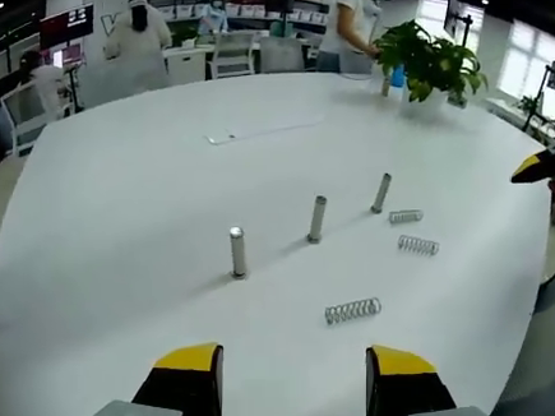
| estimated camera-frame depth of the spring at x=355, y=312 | 23.2 cm |
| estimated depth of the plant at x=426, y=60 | 62.7 cm |
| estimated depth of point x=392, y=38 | 67.6 cm |
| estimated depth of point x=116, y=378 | 16.4 cm |
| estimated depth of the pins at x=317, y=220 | 28.5 cm |
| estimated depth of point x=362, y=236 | 31.5 cm |
